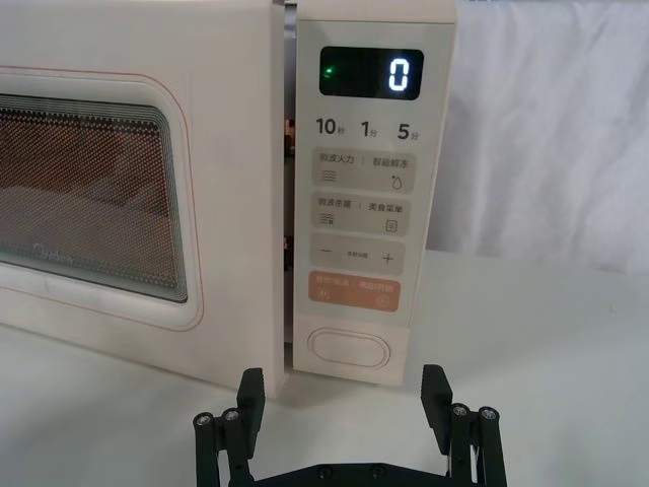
### Let me know the length of the button located at (346, 347). Tell me briefly.
That's around 0.056 m.

### How far does the camera sit from the button located at (346, 347)? Tell me briefly.
Maybe 0.281 m.

### How much is the width of the display located at (352, 71)? Tell me briefly.
Best guess: 0.024 m.

### What's the length of the vector from the display located at (352, 71) to the button located at (346, 347)? Tell me briefly.
~0.178 m

### Measure longest side of the display located at (352, 71). Tell me briefly.
My estimate is 0.052 m.

